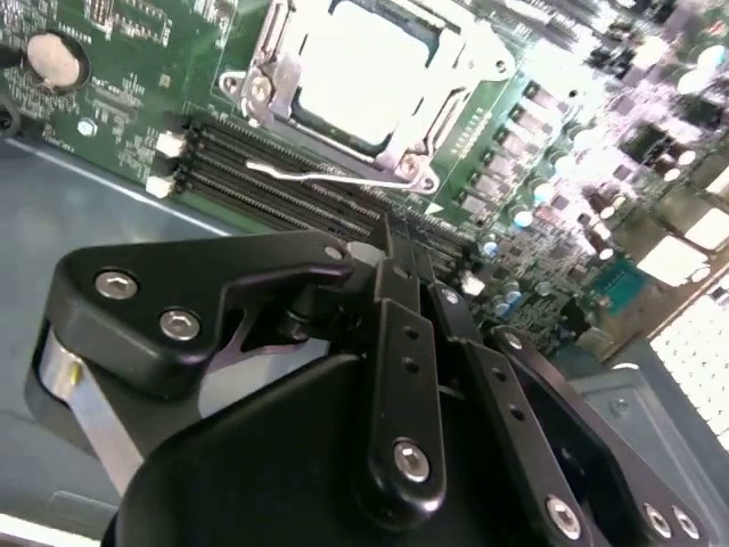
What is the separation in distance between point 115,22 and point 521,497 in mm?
209

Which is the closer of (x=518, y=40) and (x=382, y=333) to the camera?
(x=382, y=333)

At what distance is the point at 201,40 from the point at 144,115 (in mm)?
43

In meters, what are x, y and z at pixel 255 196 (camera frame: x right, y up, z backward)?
(-0.050, 0.035, -0.210)

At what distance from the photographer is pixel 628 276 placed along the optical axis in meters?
0.22

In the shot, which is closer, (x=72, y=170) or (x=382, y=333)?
(x=382, y=333)

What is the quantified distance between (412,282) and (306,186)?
10.5cm

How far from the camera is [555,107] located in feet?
0.59

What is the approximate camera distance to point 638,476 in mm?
85

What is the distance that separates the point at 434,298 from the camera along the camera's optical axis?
11.9 cm

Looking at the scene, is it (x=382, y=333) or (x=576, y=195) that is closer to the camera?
(x=382, y=333)

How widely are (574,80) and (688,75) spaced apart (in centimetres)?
4.0

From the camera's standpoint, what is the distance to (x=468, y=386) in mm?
90

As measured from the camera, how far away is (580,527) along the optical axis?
0.211ft

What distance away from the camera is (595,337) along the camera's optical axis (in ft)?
0.71

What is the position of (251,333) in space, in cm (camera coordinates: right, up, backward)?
(-2.5, -1.4, -10.3)

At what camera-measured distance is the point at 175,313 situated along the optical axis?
0.07 m
